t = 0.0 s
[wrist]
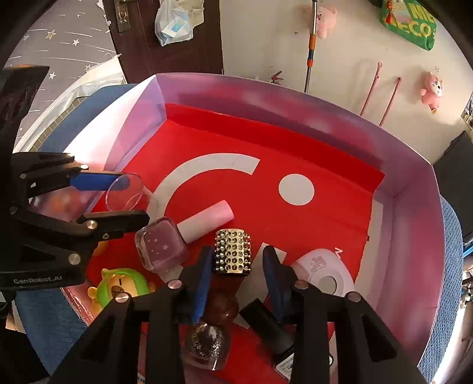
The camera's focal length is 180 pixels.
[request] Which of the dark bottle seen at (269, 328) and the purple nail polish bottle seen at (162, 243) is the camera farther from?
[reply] the purple nail polish bottle
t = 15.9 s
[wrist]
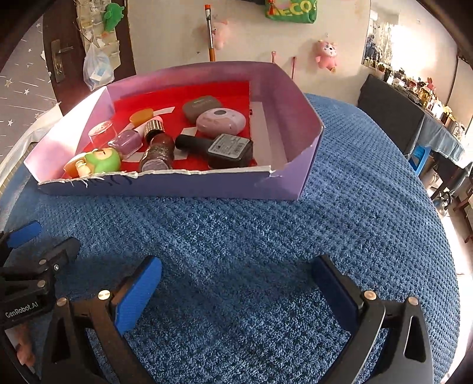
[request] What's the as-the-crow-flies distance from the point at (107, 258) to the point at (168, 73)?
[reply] around 0.283 metres
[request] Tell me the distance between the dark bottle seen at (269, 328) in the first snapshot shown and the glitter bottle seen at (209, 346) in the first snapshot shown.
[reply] around 0.039 metres
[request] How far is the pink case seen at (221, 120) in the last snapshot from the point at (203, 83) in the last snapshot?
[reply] around 0.140 metres
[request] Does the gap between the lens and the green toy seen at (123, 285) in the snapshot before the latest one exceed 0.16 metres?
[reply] no
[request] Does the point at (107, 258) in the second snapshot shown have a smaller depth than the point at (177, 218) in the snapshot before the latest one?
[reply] yes
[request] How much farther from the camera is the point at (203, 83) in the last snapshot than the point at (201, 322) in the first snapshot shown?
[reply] 0.150 metres
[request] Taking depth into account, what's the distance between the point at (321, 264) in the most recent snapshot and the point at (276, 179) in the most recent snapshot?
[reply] around 0.060 metres
